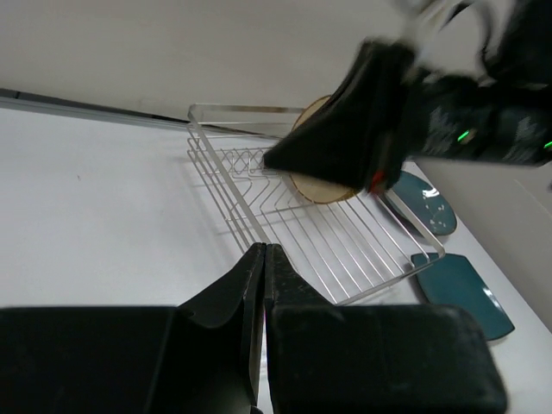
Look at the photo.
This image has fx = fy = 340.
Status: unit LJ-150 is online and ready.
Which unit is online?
The unit online is LJ-150.
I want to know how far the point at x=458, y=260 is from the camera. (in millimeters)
711
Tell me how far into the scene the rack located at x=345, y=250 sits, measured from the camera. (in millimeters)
628
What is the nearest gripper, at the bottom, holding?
Nothing that can be seen.
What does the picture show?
A white wire rack stands on a white surface with a round tan item in it, two dark teal items beside it, and black robot grippers in view.
